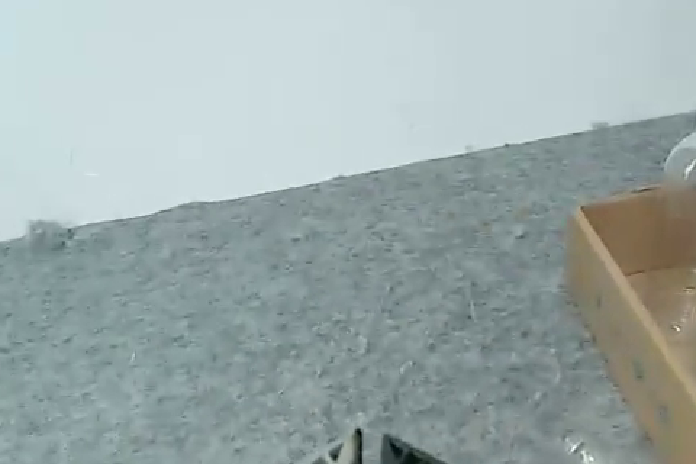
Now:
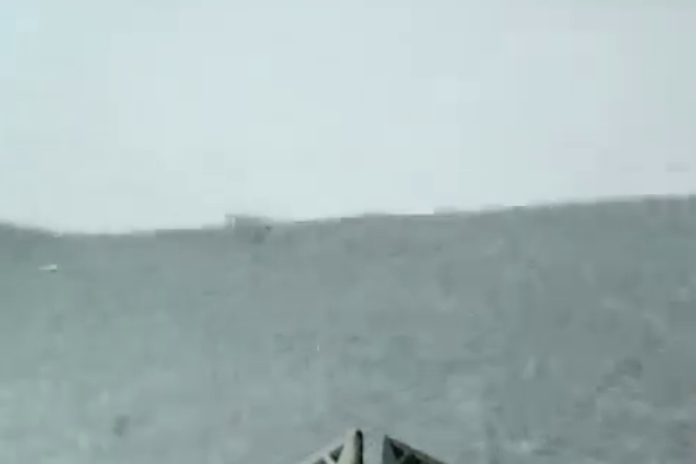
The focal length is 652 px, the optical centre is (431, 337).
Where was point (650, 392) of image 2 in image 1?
[477, 342]
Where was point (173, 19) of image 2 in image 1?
out of view
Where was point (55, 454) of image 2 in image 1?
out of view
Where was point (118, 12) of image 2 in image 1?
out of view
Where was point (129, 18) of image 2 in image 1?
out of view
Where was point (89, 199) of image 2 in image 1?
out of view
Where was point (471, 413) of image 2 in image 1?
[307, 396]
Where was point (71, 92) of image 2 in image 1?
out of view
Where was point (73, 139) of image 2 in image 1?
out of view
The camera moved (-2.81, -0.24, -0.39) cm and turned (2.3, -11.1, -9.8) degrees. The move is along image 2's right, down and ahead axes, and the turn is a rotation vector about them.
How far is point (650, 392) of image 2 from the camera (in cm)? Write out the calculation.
In image 1: (477, 342)
Lens distortion: small
Without the rotation = (477, 342) rotated by (-2.3, 11.1, 9.8) degrees = (603, 388)
Shift in x = 603 - 650 = -47 px
Pixels from centre = 603 - 431 = 172 px
Depth = (focal length * move right - pixels from centre * move ahead) / shift = (652 * (-2.81) - 172 * (-0.39)) / (-47) = (-1832.12 - (-67.08)) / (-47) = -1765.04 / (-47) = 37.6 cm
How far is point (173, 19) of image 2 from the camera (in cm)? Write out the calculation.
In image 1: out of view, so can't triangulate
Depth: about 51.7 cm
